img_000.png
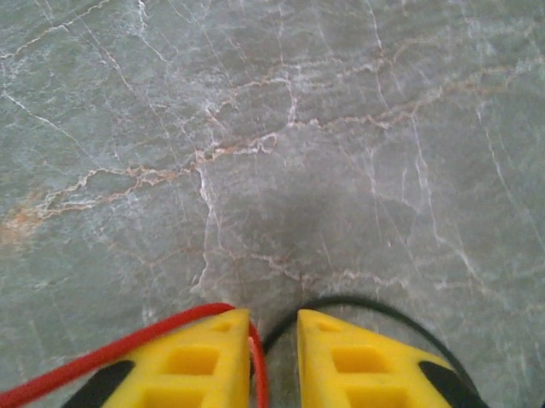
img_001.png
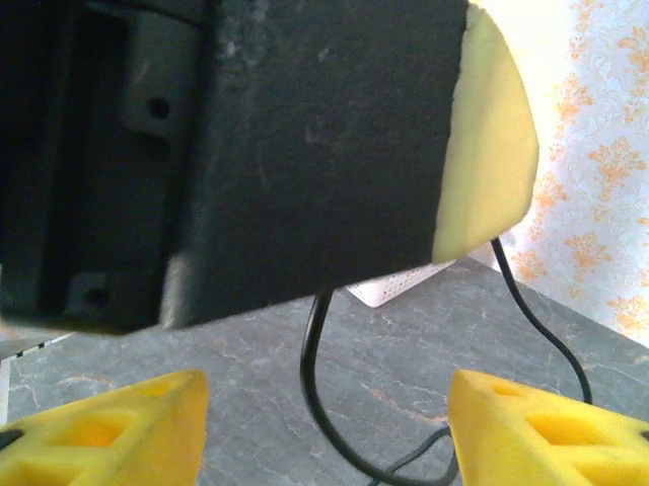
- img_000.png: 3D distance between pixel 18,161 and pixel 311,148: 97 millimeters.
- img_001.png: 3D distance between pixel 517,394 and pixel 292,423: 426 millimeters.
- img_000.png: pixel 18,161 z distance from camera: 109 millimeters.
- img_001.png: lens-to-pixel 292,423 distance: 454 millimeters.
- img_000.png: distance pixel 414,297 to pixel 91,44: 135 millimeters.
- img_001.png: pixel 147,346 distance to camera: 581 millimeters.
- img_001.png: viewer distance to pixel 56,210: 46 millimeters.
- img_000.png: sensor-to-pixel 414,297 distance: 103 millimeters.
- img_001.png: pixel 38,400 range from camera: 516 millimeters.
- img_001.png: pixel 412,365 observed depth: 508 millimeters.
